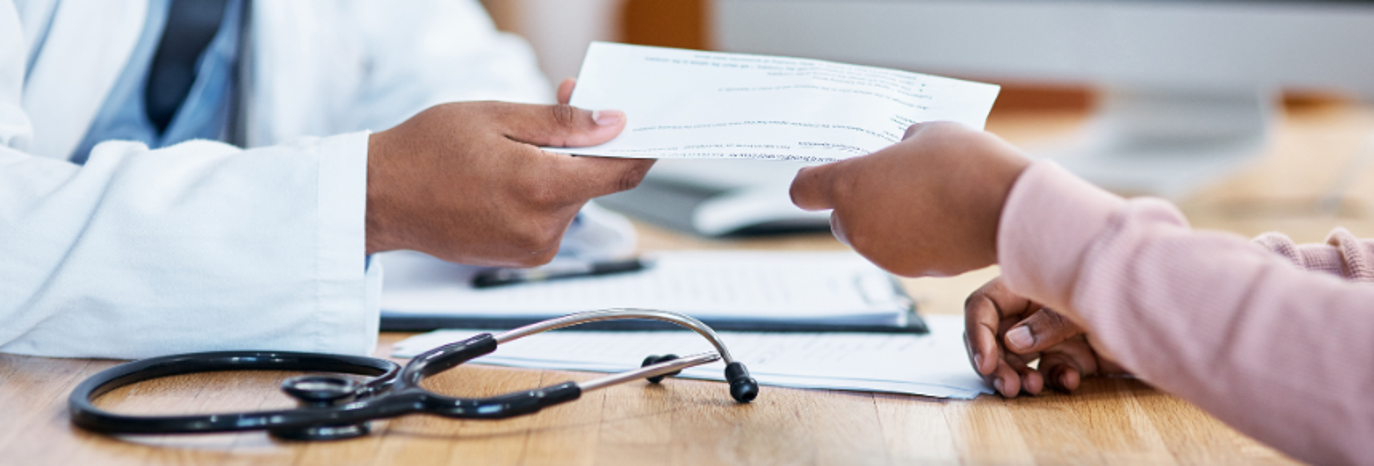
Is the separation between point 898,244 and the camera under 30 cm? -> No
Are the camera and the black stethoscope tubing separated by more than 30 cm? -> Yes
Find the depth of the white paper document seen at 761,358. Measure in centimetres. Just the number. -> 70.5
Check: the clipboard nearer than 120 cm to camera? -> Yes
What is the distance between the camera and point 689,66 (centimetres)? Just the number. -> 71.1
